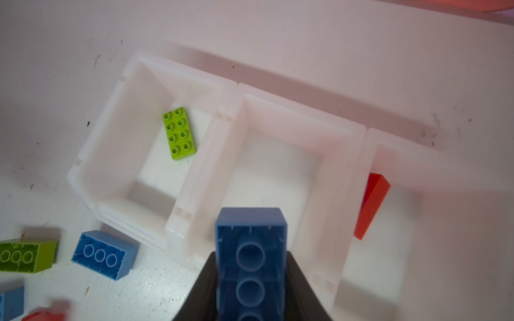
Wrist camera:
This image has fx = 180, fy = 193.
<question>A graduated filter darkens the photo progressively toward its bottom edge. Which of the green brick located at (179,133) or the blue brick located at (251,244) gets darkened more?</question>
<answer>the blue brick</answer>
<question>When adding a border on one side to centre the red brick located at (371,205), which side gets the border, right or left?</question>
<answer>right</answer>
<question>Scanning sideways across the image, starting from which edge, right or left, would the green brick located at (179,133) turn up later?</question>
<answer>right</answer>
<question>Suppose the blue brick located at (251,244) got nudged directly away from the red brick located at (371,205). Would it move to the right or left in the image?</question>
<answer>left</answer>
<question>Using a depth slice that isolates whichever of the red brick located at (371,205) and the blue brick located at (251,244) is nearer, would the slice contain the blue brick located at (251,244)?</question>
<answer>yes</answer>
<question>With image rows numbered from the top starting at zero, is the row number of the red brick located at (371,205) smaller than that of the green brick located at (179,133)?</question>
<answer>no</answer>
